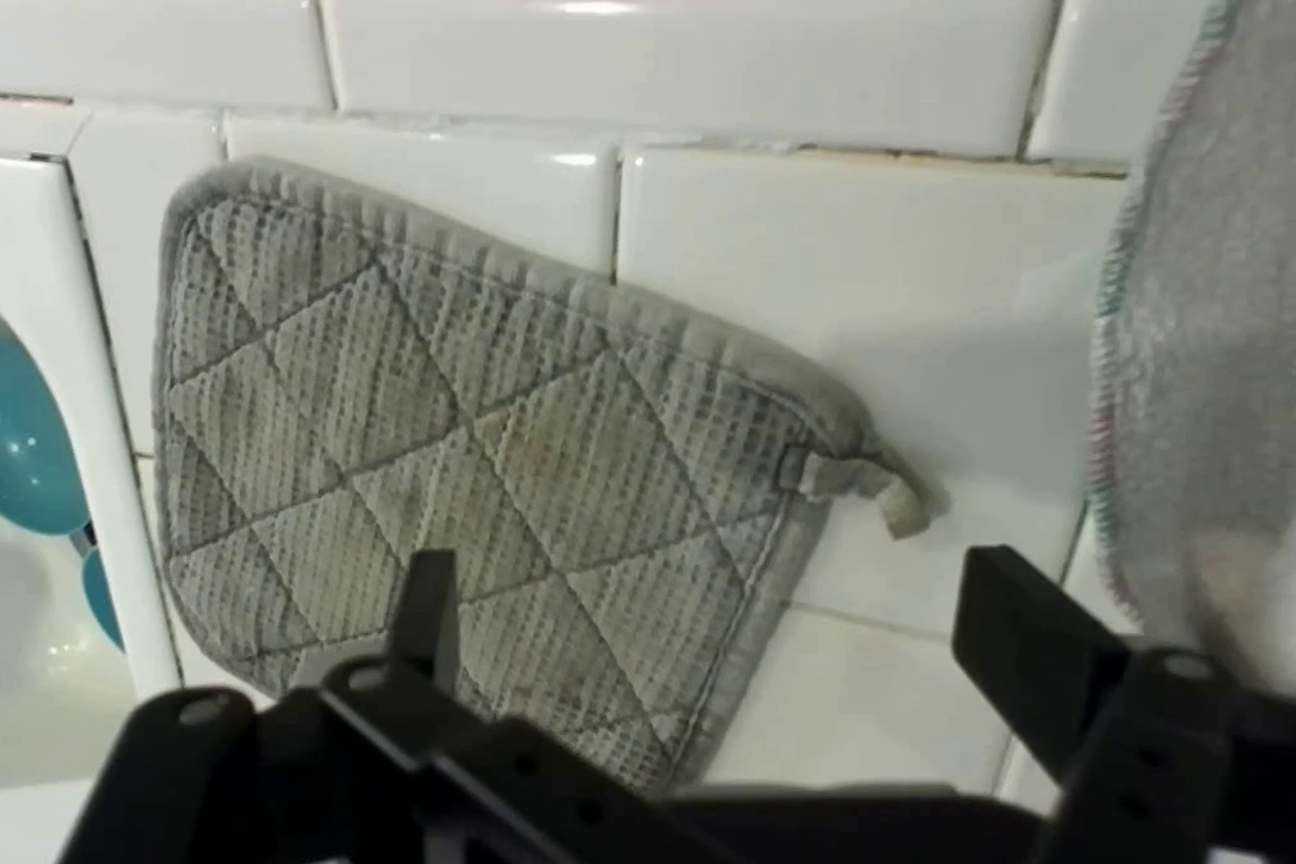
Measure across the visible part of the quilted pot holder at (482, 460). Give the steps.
True size: about 20.3 cm
Opposite edges: (154, 377), (785, 613)
Size in the image = sqrt((785 - 154)^2 + (613 - 377)^2) = 674 px
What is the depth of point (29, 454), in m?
0.618
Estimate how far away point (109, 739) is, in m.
0.680
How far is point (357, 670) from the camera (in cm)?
11.6
